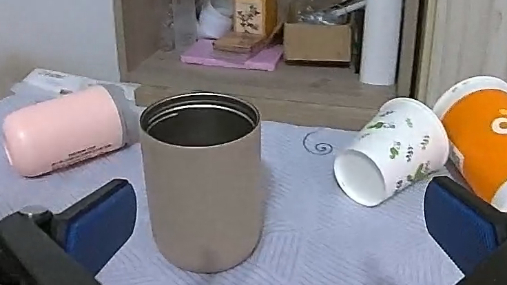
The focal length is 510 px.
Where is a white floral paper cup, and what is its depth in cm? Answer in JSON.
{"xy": [401, 146], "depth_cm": 39.0}
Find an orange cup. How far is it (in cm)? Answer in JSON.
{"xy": [497, 150], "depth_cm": 37.2}
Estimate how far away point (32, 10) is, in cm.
129.3
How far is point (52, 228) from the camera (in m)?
0.097
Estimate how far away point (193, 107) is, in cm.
33.6
